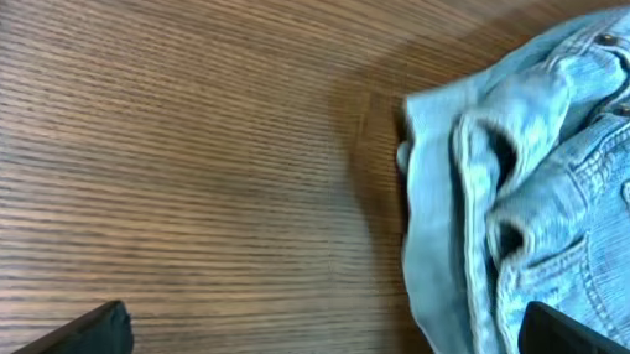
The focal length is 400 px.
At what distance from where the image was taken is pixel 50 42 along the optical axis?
11.5 cm

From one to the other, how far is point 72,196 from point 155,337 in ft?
0.178

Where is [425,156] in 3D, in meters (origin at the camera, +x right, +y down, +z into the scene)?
(0.047, -0.009, 0.171)

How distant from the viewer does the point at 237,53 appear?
13.9cm

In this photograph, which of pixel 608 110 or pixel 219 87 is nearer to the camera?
pixel 219 87

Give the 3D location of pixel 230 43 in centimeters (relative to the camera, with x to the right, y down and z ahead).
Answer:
(-2.9, -4.5, 13.8)

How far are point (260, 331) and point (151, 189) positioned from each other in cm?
6.8

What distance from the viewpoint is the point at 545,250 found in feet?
0.522

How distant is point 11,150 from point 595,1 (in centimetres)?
29.1

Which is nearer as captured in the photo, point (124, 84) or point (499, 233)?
point (124, 84)

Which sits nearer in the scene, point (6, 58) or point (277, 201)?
point (6, 58)

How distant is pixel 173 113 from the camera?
0.132m

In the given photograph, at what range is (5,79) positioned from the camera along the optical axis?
11.2 cm

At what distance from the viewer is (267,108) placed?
0.481ft

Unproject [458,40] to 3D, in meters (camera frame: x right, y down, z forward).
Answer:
(0.067, -0.063, 0.184)

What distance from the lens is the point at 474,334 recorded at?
169 mm

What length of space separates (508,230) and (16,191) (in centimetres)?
17.0

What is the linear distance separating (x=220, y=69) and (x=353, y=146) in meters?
0.060

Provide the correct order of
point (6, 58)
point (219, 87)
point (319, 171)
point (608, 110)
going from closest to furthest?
point (6, 58) → point (219, 87) → point (319, 171) → point (608, 110)

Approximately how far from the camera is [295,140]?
0.153 m

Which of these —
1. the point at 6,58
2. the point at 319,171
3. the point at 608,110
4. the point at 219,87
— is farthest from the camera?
the point at 608,110

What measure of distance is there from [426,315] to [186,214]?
11.1 cm

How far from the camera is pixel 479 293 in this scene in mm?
164
